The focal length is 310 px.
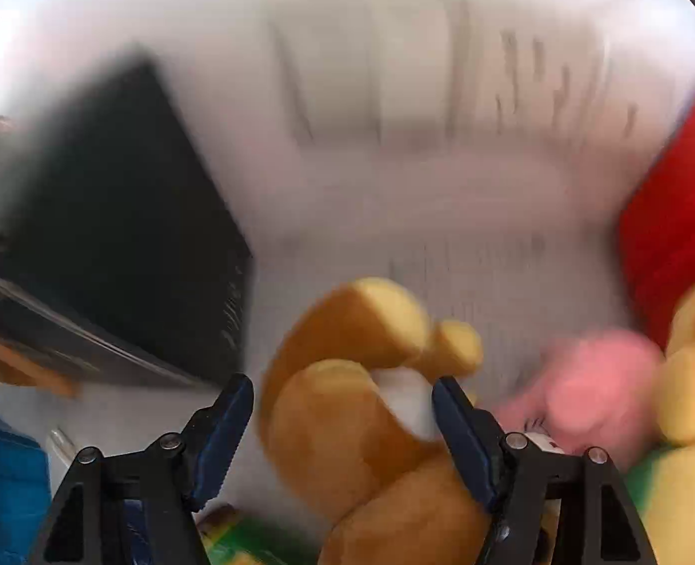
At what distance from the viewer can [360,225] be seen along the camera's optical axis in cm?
22.2

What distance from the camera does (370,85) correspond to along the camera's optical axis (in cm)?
12.7

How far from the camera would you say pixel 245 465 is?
17.0 centimetres

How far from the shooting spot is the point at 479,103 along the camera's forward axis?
134 mm

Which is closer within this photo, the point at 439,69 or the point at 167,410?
the point at 439,69

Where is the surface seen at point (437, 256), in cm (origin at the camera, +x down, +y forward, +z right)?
(-2.1, 23.7, 7.1)

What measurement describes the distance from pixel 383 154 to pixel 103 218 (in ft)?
0.481

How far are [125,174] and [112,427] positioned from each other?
0.707 ft

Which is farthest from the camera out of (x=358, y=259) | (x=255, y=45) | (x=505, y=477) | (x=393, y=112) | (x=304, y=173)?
(x=358, y=259)

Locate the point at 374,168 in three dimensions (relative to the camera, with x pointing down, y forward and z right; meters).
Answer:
(-0.069, 0.177, 0.016)

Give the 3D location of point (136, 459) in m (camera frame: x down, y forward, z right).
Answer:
(0.046, 0.057, -0.056)

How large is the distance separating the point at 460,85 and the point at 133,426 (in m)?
0.320

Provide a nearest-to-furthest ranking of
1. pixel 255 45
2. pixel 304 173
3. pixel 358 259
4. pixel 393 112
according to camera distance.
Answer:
pixel 255 45 → pixel 393 112 → pixel 304 173 → pixel 358 259

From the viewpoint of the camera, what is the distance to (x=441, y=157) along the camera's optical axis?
16.9 centimetres

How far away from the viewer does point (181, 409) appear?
7.49 inches

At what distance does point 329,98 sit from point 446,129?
0.067 metres

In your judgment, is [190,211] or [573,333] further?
[573,333]

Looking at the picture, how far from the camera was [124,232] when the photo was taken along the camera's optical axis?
99 millimetres

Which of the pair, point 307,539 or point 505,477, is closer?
point 505,477

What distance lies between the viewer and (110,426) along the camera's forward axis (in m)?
0.182

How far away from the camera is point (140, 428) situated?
0.182m

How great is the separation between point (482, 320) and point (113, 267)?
224 mm

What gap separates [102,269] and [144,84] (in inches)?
3.49
